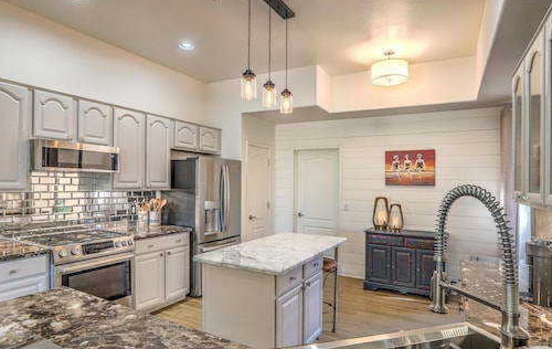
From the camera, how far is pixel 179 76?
4492mm

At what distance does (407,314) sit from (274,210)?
260cm

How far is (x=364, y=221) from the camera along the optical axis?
16.4 feet

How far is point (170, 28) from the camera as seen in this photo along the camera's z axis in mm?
3224

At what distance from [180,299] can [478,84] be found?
399 centimetres

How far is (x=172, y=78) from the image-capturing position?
14.4 ft

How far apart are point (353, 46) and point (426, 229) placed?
2583 mm

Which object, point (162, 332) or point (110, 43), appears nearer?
point (162, 332)

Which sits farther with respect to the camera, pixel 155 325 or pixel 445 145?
pixel 445 145

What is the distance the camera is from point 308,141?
17.8 ft

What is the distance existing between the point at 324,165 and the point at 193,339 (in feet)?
14.9

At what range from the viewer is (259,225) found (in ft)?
17.2

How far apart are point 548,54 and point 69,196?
3.81 m

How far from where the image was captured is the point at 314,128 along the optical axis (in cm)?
537

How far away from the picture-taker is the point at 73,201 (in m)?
3.40

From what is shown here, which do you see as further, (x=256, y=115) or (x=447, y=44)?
(x=256, y=115)

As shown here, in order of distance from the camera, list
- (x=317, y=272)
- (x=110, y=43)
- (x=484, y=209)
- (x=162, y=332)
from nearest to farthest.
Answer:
(x=162, y=332) → (x=317, y=272) → (x=110, y=43) → (x=484, y=209)

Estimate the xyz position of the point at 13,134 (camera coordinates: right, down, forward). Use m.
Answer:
(-2.13, -0.33, 2.63)

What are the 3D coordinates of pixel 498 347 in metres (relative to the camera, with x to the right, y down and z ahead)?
(0.77, 0.60, 1.20)

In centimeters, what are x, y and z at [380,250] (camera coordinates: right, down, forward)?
(135, 99, 444)

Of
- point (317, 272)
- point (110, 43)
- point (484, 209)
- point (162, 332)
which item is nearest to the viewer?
point (162, 332)

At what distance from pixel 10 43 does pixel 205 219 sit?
251cm

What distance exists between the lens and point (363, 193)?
198 inches
